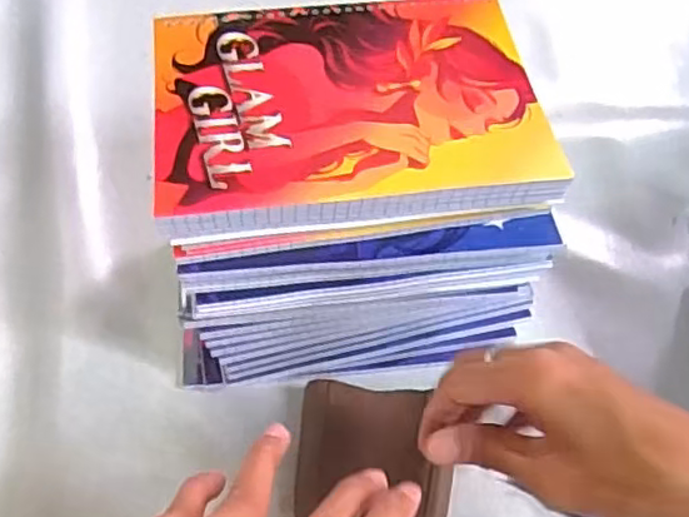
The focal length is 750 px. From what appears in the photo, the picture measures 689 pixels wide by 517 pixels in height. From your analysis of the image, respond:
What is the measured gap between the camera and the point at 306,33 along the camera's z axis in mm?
420

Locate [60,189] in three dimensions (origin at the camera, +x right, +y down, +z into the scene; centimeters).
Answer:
(-20.7, -5.0, 55.1)

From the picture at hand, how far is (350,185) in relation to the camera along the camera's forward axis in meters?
0.36

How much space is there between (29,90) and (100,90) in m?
0.06

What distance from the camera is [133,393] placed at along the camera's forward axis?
0.45 metres

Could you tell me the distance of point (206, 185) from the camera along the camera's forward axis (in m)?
0.35

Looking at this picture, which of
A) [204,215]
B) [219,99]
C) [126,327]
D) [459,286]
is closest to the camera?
[204,215]

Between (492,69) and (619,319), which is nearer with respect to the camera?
(492,69)

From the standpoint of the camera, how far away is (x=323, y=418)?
1.423 ft

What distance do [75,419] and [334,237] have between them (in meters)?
0.20

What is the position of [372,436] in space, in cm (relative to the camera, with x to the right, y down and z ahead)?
(1.6, 10.1, 42.7)

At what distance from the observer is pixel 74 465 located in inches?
16.69

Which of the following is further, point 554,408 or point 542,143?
point 542,143

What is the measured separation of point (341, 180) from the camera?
1.172 ft

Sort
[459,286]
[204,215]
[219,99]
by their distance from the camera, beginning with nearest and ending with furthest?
[204,215] < [219,99] < [459,286]

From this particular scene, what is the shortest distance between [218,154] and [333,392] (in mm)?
158

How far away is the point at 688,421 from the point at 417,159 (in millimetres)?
167

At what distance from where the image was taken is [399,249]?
0.39 m

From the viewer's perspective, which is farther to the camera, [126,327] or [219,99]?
[126,327]

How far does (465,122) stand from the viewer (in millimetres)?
384

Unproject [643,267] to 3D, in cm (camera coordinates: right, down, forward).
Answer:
(20.8, 0.6, 52.7)

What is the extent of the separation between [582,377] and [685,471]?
49mm

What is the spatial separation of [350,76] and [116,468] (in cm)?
25.4
